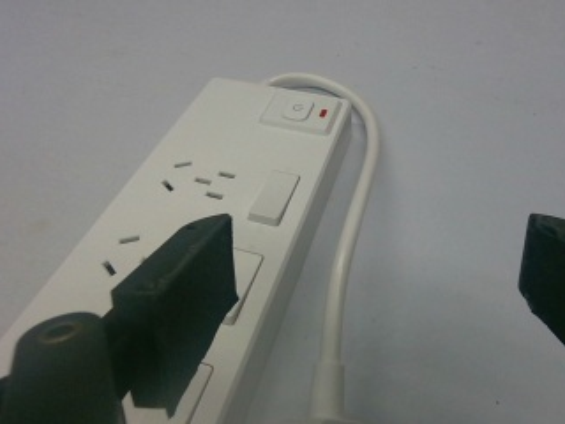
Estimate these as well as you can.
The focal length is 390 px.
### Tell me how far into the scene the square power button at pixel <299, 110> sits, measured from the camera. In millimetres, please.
~204 millimetres.

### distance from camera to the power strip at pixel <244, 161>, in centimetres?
~18.5 centimetres.

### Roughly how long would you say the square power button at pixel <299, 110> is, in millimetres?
~37 millimetres.

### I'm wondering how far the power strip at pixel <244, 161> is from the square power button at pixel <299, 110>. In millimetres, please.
~43 millimetres.

